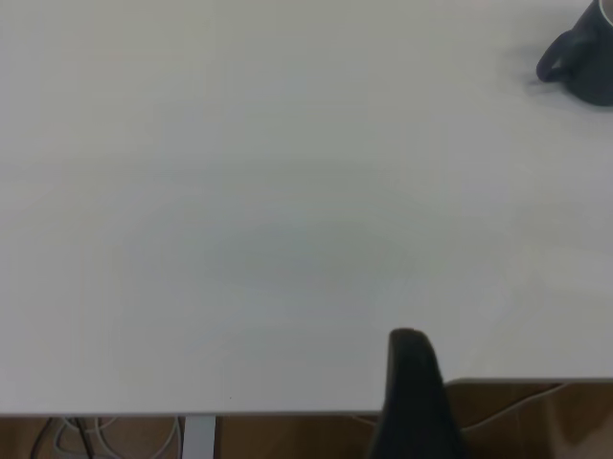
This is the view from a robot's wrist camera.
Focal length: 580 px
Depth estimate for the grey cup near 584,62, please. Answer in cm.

55.4 centimetres.

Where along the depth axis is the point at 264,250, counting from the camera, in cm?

51.5 centimetres.

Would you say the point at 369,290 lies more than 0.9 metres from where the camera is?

No.

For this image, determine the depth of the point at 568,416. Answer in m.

1.377 metres.

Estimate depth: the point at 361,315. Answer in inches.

19.3 inches.

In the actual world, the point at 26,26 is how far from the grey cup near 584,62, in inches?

22.1 inches.

